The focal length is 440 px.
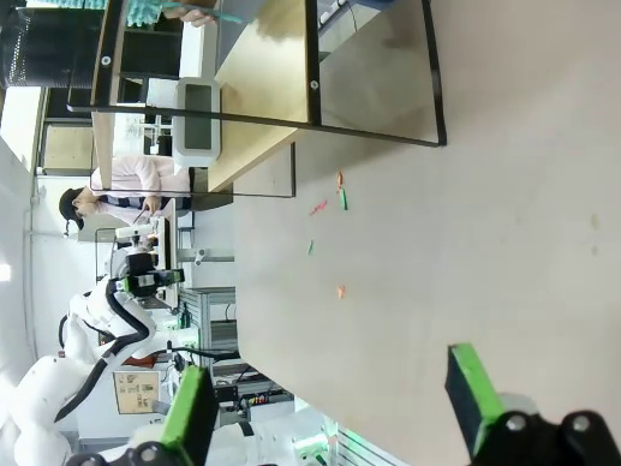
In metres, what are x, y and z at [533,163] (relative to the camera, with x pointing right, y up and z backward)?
(0.220, 0.068, -0.390)

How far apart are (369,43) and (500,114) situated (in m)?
0.364

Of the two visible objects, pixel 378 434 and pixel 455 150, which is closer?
pixel 455 150

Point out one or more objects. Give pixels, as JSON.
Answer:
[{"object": "shelf", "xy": [269, 69]}]

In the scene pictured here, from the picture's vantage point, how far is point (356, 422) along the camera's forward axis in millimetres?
747

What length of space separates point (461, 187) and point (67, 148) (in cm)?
572.5

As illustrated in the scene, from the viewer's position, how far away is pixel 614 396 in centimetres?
28.8

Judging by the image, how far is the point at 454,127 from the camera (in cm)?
50.5

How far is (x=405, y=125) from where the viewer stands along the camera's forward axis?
614 millimetres

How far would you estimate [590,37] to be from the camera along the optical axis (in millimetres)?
305

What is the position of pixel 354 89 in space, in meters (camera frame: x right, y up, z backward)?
(0.081, 0.262, -0.770)

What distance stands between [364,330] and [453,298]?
0.255 meters

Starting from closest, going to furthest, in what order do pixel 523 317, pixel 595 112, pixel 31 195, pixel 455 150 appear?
pixel 595 112 → pixel 523 317 → pixel 455 150 → pixel 31 195

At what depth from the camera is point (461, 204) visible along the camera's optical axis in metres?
0.499

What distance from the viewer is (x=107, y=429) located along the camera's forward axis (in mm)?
4506

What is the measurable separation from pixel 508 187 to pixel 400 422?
0.387 metres

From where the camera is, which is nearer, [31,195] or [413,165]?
[413,165]

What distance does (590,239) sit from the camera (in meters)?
0.326
